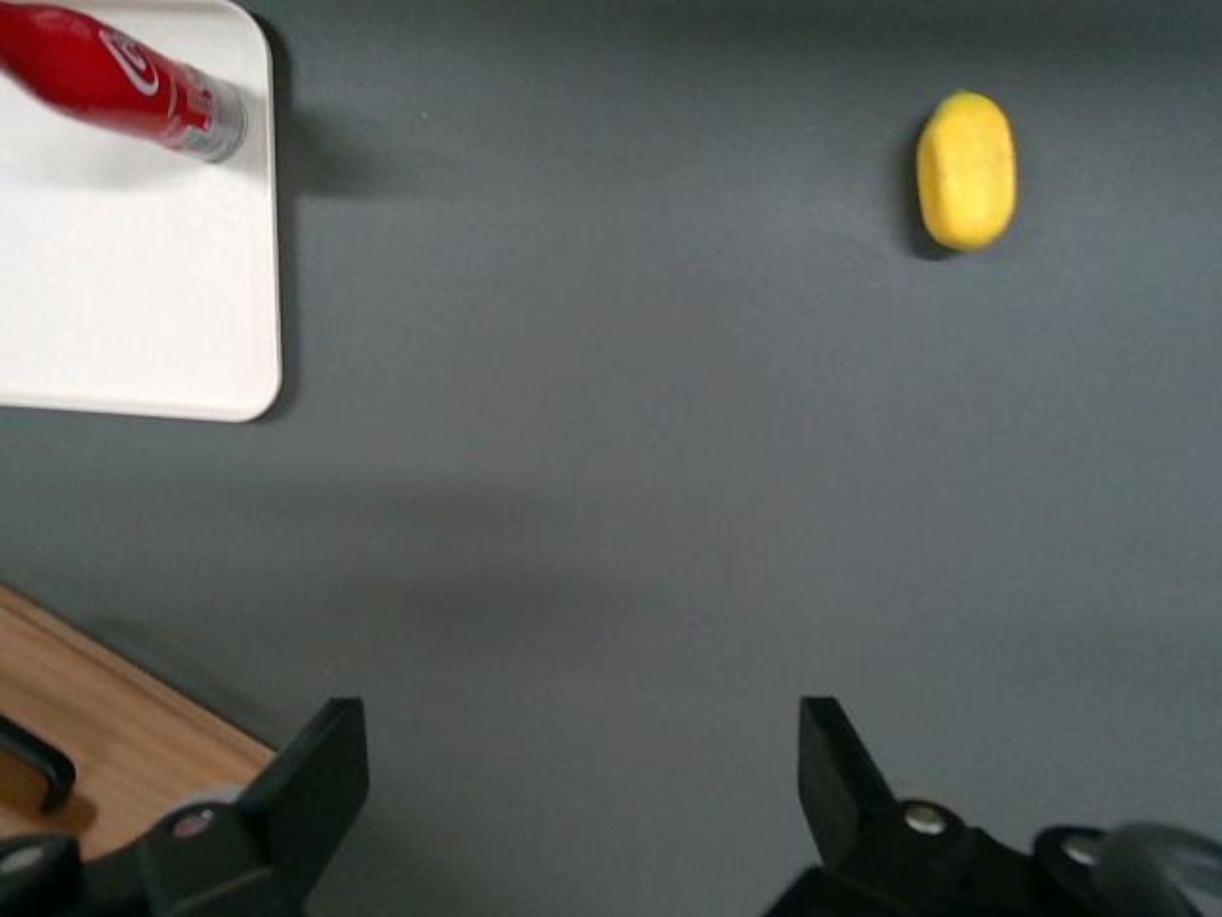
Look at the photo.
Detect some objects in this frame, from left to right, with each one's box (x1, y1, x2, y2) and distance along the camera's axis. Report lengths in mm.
red bottle: [0, 0, 246, 162]; 353 mm
white tray: [0, 0, 281, 422]; 493 mm
wooden drawer: [0, 585, 273, 858]; 497 mm
yellow lemon: [916, 90, 1016, 250]; 399 mm

